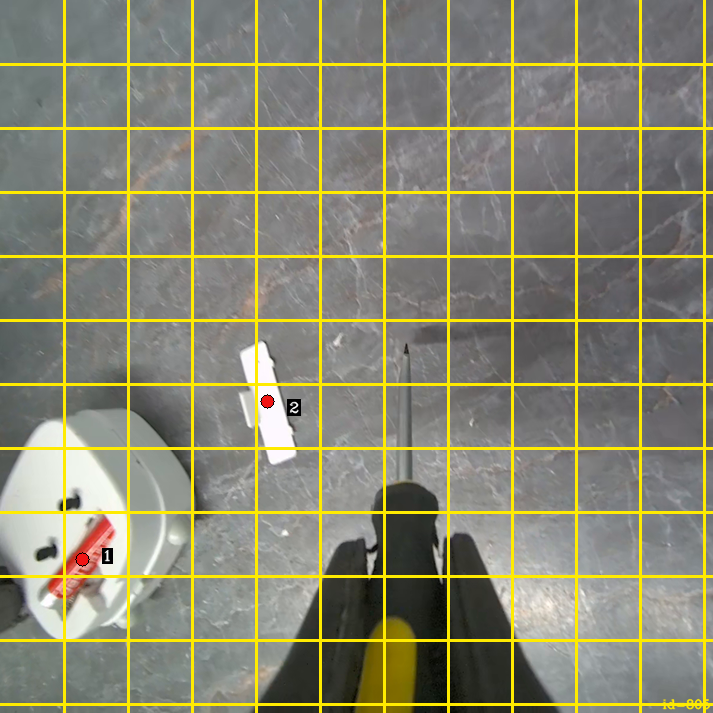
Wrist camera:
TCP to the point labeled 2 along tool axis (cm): 11.1
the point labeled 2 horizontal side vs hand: left
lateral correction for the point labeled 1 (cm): 15.9 left
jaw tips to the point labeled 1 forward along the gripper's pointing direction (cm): 6.8
